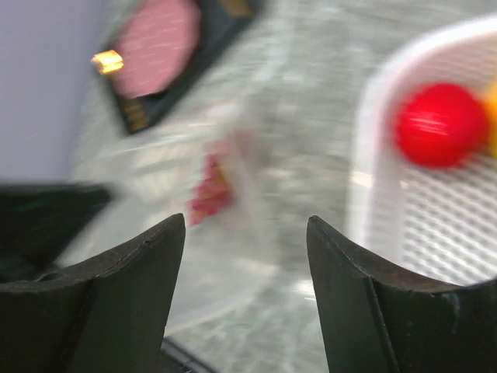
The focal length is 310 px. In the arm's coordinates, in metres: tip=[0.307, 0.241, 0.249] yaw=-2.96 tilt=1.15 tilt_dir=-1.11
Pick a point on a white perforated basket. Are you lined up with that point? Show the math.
White perforated basket: at (429, 221)
Spot straight below the gripper: (363, 235)
Gap right in the image ≈ 0.065 m
Gap up in the image ≈ 0.013 m
Image right, in the arm's axes = (cos(yaw), sin(yaw)) = (cos(-2.96), sin(-2.96)) = (-0.984, -0.181)
Image up, in the arm's axes = (-sin(yaw), cos(yaw)) = (0.181, -0.984)
Move = gap right × image right + gap up × image up = 0.065 × (-0.984, -0.181) + 0.013 × (0.181, -0.984) = (-0.062, -0.025) m
Goal = tip + move = (0.307, 0.241) + (-0.062, -0.025) = (0.245, 0.216) m
Length of the move = √((-0.062)² + (-0.025)²) = 0.067 m
Lined up (within 0.02 m)? 0.067 ≥ 0.02, so no
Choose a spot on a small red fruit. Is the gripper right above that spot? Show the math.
Small red fruit: at (443, 124)
Spot straight below the gripper: (363, 235)
Gap right in the image ≈ 0.087 m
Gap up in the image ≈ 0.086 m
Image right, in the arm's axes = (cos(yaw), sin(yaw)) = (cos(-2.96), sin(-2.96)) = (-0.984, -0.181)
Image up, in the arm's axes = (-sin(yaw), cos(yaw)) = (0.181, -0.984)
Move = gap right × image right + gap up × image up = 0.087 × (-0.984, -0.181) + 0.086 × (0.181, -0.984) = (-0.070, -0.100) m
Goal = tip + move = (0.307, 0.241) + (-0.070, -0.100) = (0.237, 0.141) m
Length of the move = √((-0.070)² + (-0.100)²) = 0.122 m
Lined up (within 0.02 m)? 0.122 ≥ 0.02, so no
